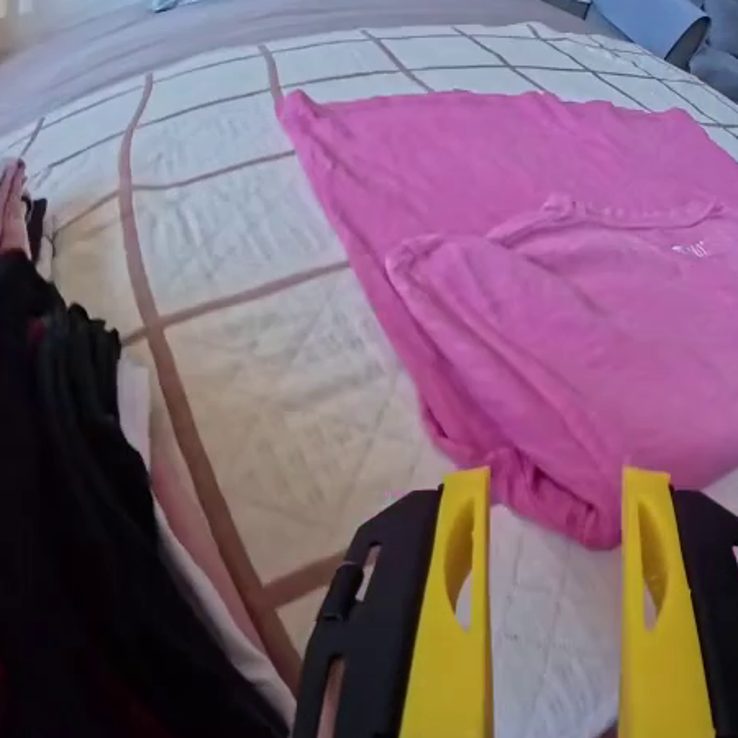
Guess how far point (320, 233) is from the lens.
It's 14.5 in away.

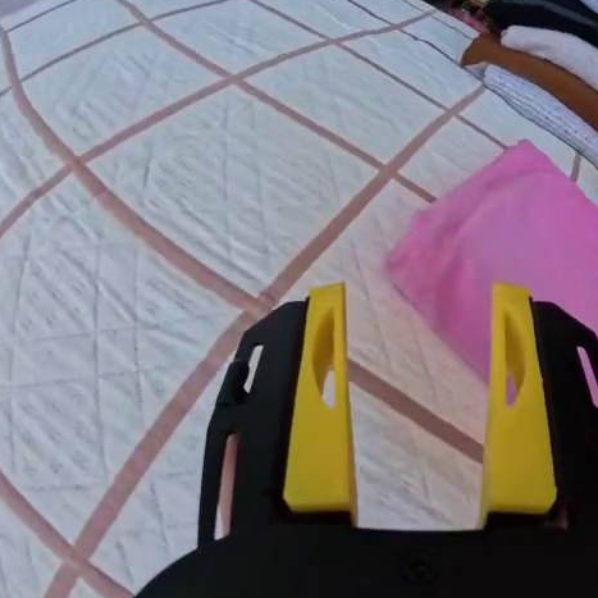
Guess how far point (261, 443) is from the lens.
It's 3.0 in away.

